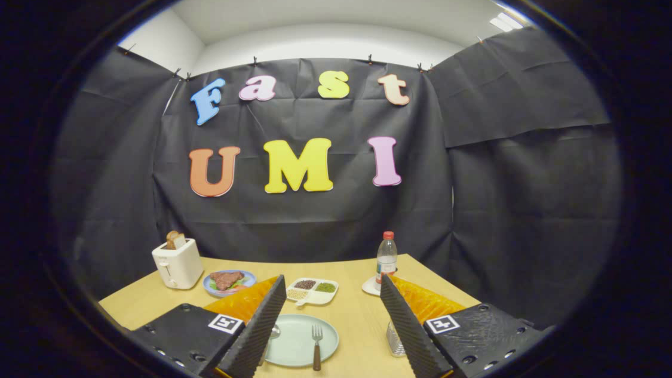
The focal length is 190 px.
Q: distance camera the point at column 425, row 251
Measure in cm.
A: 99 cm.
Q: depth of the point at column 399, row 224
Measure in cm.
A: The camera is 103 cm from the point at column 399, row 224.
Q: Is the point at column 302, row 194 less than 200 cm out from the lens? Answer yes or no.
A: Yes.
